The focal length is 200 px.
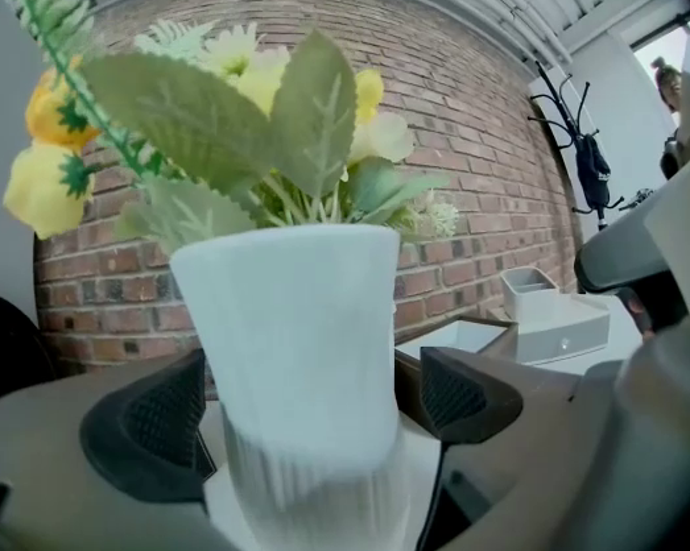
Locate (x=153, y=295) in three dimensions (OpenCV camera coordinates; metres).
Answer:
(-0.347, 0.045, 0.269)

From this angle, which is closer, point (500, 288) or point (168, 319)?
point (168, 319)

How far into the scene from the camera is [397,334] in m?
0.425

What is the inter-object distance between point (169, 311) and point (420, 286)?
1.681 feet

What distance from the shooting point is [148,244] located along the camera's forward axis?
26.2 cm

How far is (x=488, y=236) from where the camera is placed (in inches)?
20.75

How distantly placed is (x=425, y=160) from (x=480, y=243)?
0.899 ft

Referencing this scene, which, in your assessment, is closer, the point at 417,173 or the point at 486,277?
the point at 417,173

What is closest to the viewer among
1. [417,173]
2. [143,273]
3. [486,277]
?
[143,273]

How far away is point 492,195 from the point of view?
542 mm

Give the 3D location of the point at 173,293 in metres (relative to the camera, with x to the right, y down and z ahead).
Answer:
(-0.306, 0.038, 0.282)

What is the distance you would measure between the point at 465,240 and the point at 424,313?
22.6 centimetres

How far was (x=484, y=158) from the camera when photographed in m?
0.541

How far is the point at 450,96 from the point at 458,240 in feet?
1.734

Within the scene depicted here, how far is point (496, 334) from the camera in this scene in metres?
0.314

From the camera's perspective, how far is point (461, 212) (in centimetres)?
48.8

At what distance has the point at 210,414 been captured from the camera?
0.870 ft
